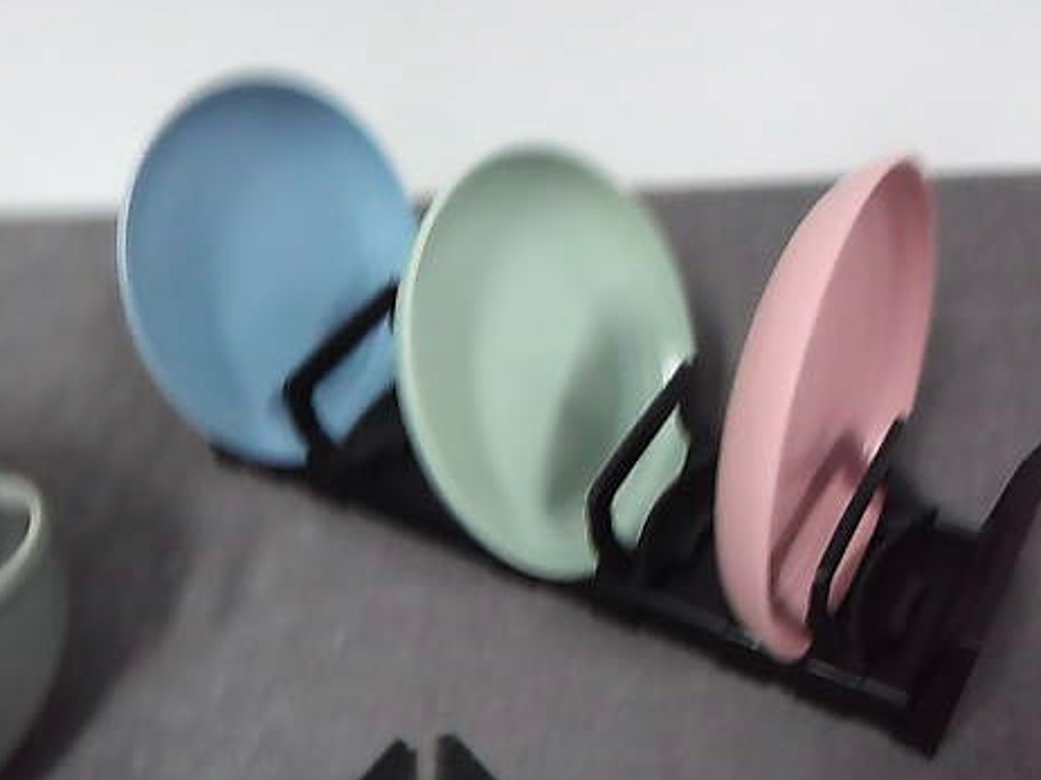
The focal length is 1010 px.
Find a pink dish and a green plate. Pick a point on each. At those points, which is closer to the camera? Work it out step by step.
Pink dish: at (830, 369), depth: about 43.7 cm
Green plate: at (545, 324), depth: about 49.5 cm
Comparison: 43.7 < 49.5
Answer: pink dish
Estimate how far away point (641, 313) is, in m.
0.52
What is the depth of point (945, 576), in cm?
47.0
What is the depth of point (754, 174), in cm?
72.4
